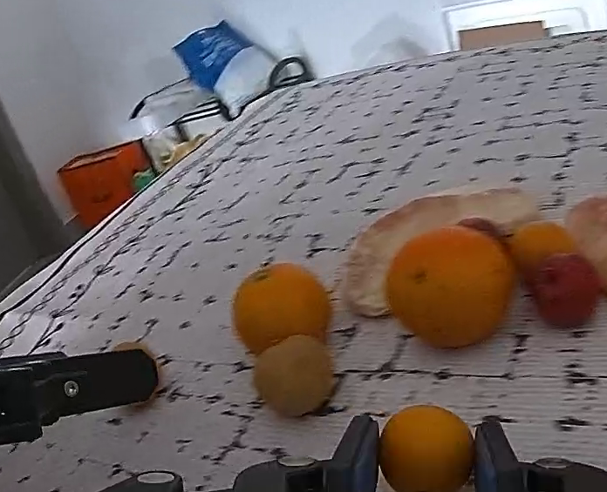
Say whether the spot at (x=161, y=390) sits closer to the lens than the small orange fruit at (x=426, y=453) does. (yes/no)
No.

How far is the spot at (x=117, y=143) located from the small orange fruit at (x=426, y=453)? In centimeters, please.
Estimated: 259.9 cm.

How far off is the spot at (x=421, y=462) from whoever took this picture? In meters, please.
It's 0.117 m away.

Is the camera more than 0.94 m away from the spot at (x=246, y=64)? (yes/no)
Yes.

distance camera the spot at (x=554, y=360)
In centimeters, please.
19.2 cm.

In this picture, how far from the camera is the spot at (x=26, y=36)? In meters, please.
Roughly 2.458 m.

